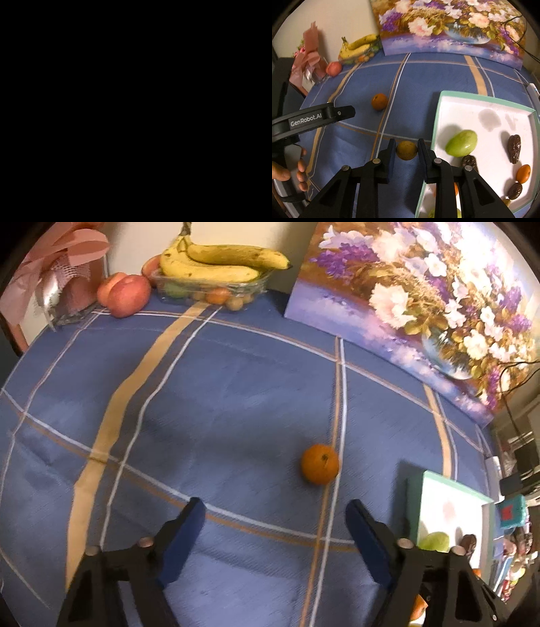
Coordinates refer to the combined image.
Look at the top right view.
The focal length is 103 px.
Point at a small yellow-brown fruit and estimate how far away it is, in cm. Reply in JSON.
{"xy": [406, 150], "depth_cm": 11.3}
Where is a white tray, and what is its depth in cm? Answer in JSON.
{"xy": [488, 107], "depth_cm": 16.3}
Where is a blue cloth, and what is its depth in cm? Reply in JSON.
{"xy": [414, 80], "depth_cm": 23.9}
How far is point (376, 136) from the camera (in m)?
0.193
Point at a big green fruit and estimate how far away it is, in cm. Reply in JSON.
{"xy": [461, 142], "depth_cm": 12.0}
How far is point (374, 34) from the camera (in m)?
0.292
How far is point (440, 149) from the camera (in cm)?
15.4
